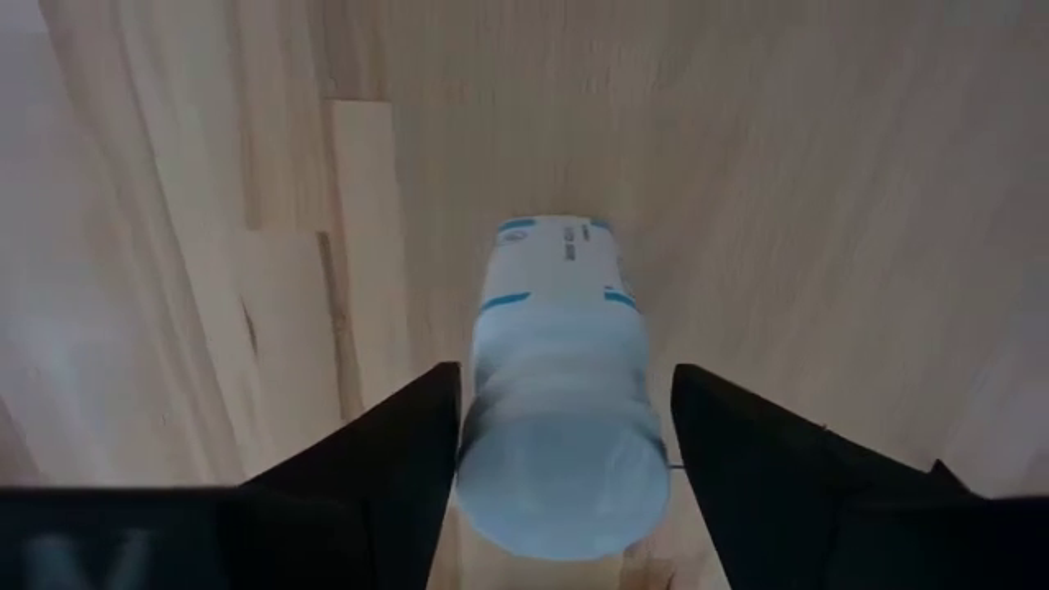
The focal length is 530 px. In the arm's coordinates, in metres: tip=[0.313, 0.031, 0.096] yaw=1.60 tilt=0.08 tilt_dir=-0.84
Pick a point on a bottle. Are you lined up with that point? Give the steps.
Bottle: pixel (558, 402)
Where the gripper would land: (577, 392)
Error right in the picture: about -0.004 m
Error up in the picture: about 0.009 m
Picture right, in the arm's axes = (cos(yaw), sin(yaw)) = (cos(1.60), sin(1.60)) = (-0.029, 1.000)
Picture up, in the arm's axes = (-sin(yaw), cos(yaw)) = (-1.000, -0.029)
Move = error right * picture right + error up * picture up = -0.004 * (-0.029, 1.000) + 0.009 * (-1.000, -0.029) = (-0.009, -0.004) m
New position = tip + move = (0.313, 0.031) + (-0.009, -0.004) = (0.304, 0.027) m
Distance to move = sqrt((-0.009)^2 + (-0.004)^2) = 0.010 m
Lined up (within 0.02 m)? 0.010 < 0.02, so yes
